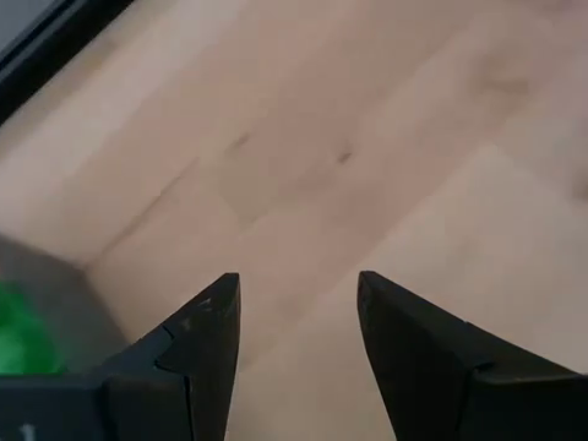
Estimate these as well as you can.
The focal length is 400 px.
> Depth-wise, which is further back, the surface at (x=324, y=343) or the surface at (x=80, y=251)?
the surface at (x=80, y=251)
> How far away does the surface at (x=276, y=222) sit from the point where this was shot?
approximately 18.3 centimeters
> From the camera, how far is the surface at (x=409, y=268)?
approximately 16.9 centimeters
